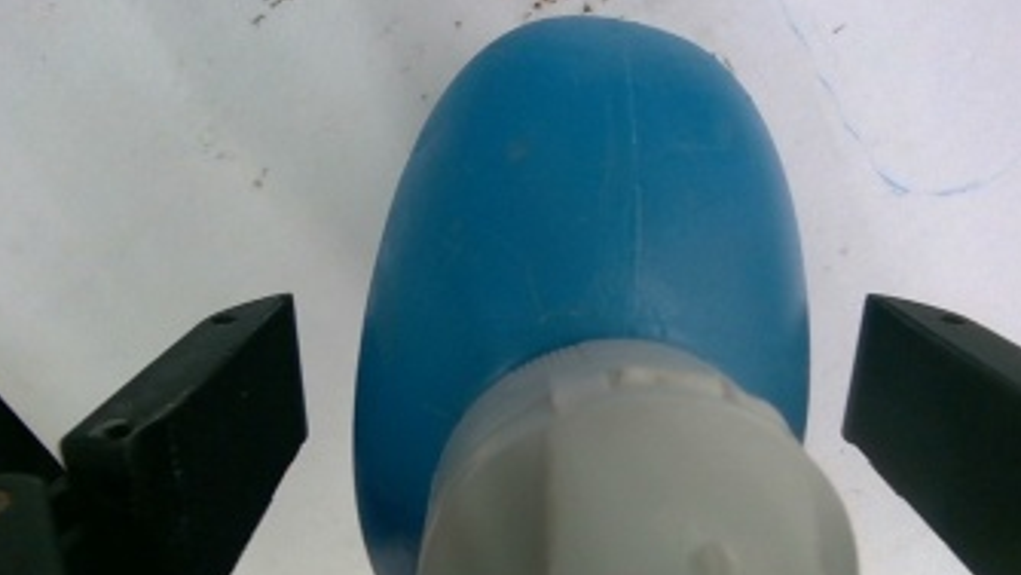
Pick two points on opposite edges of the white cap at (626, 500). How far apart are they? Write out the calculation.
Real span ≈ 2.4 cm
Opposite edges: (432, 500), (839, 500)
Span in pixels = 839 − 432 = 407 px
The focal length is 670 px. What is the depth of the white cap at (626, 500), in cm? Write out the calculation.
Distance from the camera = focal length × real span / span in pixels = 670 × 2.4 / 407 = 4.0 cm
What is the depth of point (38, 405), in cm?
23.5
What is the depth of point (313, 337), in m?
0.235
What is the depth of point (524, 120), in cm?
7.3
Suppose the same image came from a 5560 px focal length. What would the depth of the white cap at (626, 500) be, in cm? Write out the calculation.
Distance from the camera = focal length × real span / span in pixels = 5560 × 2.4 / 407 = 32.8 cm
